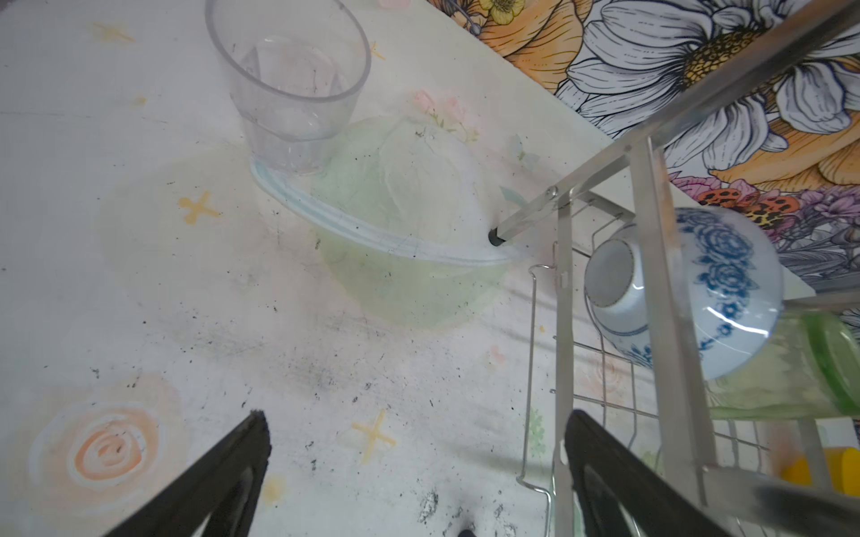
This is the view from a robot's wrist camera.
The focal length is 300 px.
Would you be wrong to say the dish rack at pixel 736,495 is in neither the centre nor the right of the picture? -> Yes.
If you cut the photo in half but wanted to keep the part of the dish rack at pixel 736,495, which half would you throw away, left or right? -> Left.
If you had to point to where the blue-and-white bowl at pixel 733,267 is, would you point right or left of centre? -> Right.
